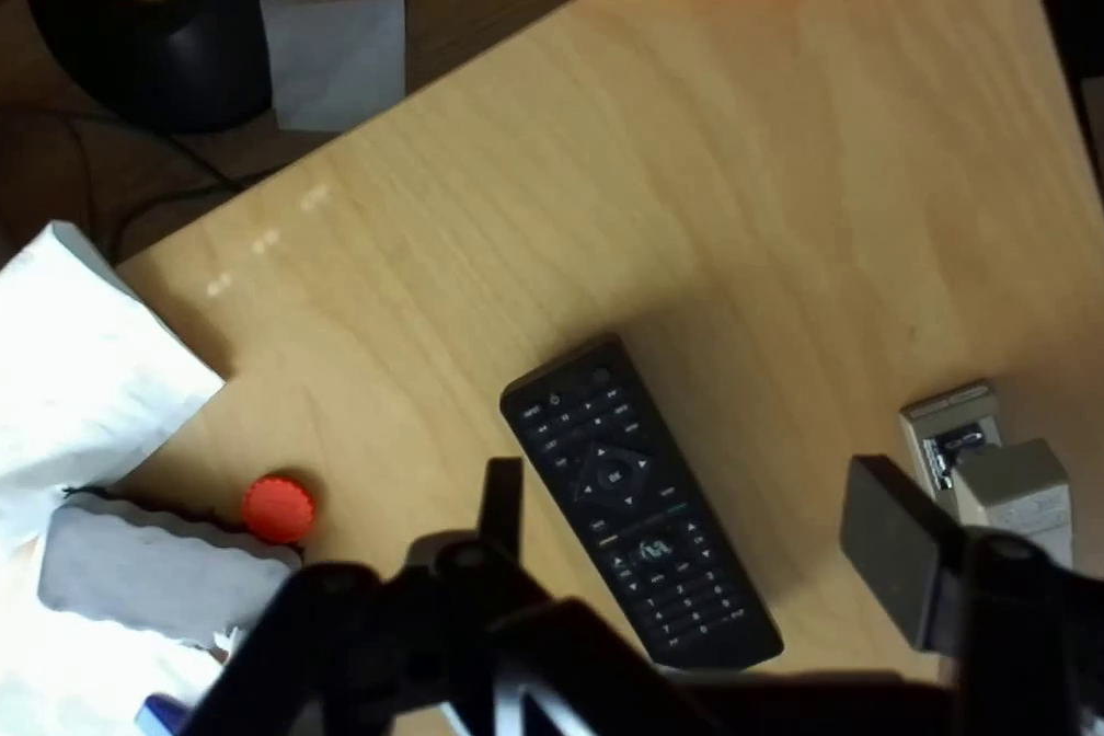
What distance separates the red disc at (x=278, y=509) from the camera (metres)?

0.355 metres

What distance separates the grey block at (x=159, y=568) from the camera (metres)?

0.349 metres

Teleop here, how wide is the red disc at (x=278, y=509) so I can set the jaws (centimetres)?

3.3 centimetres

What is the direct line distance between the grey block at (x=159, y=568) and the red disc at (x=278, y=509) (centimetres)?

5.6 centimetres

